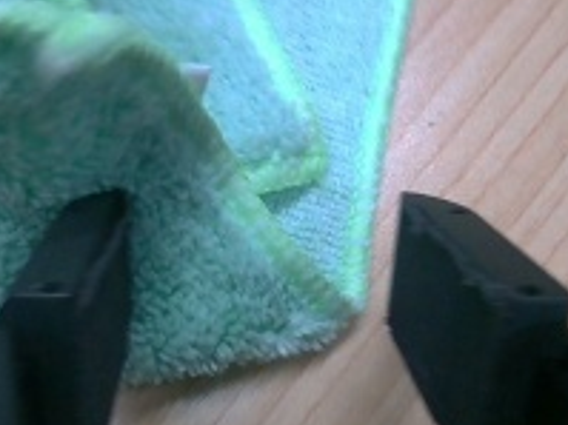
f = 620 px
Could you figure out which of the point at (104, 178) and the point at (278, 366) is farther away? The point at (278, 366)
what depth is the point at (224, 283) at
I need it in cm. Approx. 9.9 centimetres
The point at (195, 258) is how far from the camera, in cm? Approx. 9.8 centimetres
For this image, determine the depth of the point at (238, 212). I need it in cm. Approx. 9.9 centimetres
